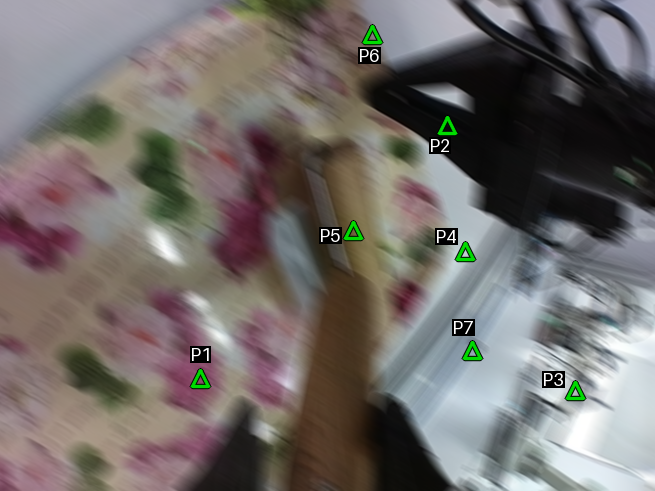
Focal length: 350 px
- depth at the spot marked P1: 5.8 inches
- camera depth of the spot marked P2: 6.3 inches
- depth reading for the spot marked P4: 12.0 inches
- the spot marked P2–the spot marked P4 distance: 6.8 inches
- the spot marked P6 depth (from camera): 6.5 inches
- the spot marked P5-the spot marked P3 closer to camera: The spot marked P5
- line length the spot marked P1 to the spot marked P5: 3.8 inches
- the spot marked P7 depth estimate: 13.3 inches
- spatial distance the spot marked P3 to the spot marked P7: 93.8 inches
